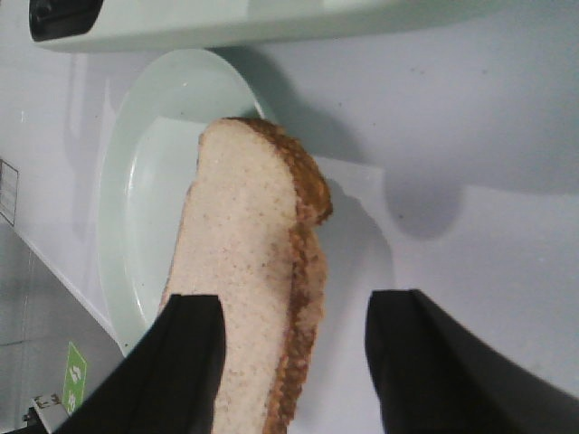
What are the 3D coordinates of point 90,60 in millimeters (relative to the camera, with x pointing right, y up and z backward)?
(-165, 123, -377)

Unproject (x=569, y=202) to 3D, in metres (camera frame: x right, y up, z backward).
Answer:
(0.077, 0.001, -0.122)

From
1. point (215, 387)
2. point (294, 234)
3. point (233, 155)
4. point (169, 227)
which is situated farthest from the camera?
point (169, 227)

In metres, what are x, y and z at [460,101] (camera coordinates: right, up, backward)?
(0.056, 0.034, -0.145)

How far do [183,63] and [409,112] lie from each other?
4.98 inches

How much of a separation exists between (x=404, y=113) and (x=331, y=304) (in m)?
0.078

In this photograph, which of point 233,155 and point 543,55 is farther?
point 233,155

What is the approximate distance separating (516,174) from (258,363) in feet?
0.339

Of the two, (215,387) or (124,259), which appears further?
(124,259)

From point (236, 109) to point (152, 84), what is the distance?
2.74 inches

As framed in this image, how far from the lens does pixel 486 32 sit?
140 millimetres

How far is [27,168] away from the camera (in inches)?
19.67

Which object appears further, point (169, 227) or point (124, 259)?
point (124, 259)

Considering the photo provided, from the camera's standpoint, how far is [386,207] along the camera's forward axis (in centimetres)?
16.2

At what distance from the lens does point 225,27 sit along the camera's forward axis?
0.480 ft

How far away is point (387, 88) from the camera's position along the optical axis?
0.164m

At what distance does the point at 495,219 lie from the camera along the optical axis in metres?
0.135

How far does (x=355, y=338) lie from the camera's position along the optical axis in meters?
0.170

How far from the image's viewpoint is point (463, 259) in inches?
5.58

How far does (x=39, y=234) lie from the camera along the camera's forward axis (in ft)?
1.522

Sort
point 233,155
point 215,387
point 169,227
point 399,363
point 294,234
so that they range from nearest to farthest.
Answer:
point 399,363 < point 215,387 < point 294,234 < point 233,155 < point 169,227

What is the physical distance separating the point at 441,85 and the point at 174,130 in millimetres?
163

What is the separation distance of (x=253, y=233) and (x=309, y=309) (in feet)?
0.112
